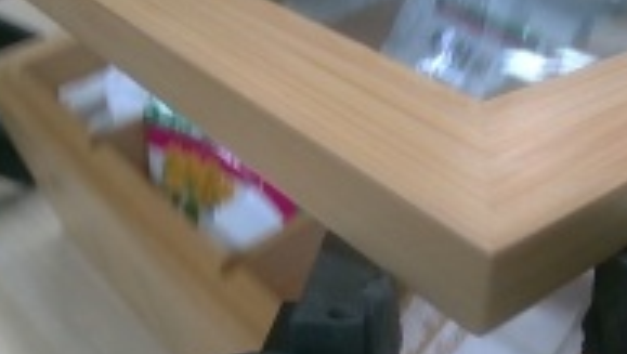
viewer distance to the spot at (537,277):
7.2 cm
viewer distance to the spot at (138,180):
18.8 cm
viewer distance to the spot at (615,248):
8.0 cm
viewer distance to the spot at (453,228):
6.9 cm
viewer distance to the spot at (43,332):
25.3 cm
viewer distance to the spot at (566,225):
7.1 cm
